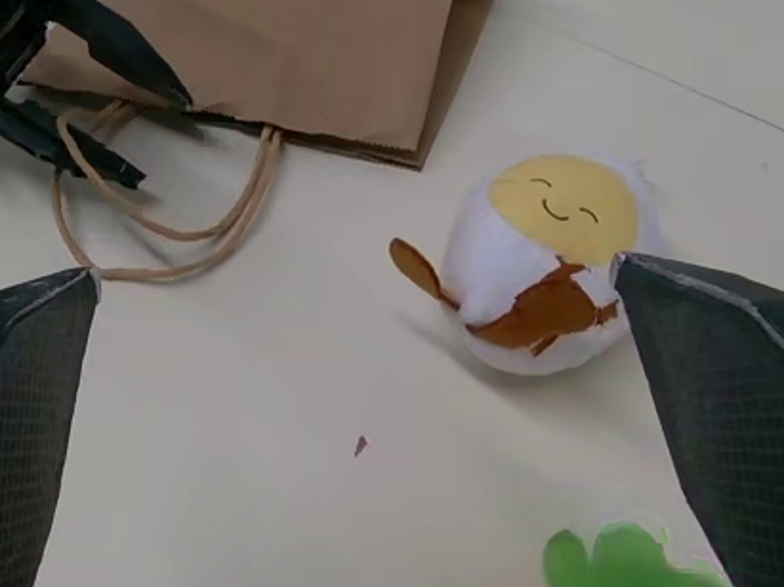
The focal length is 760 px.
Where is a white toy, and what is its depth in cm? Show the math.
Pixel: (538, 235)
Endpoints: (489, 177), (603, 348)
Apparent span = sqrt((603 - 489)^2 + (348 - 177)^2) = 206 px
Actual span ≈ 6.1 cm
Distance = focal length * actual span / apparent span = 760 * 6.1 / 206 = 22.5 cm
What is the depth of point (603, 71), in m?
0.34
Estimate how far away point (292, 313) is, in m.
0.27
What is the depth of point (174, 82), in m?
0.30
